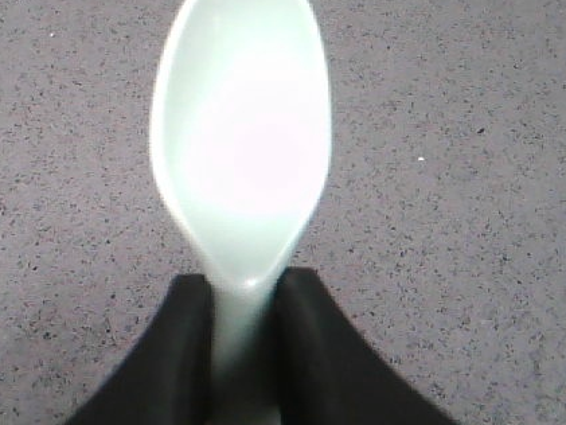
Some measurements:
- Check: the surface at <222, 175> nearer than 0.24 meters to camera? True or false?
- true
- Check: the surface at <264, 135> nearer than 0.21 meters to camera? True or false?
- true
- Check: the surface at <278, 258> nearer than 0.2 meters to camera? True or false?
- true
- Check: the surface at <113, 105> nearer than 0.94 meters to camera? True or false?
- true
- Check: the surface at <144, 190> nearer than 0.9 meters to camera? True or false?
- true
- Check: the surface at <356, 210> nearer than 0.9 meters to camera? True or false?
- true
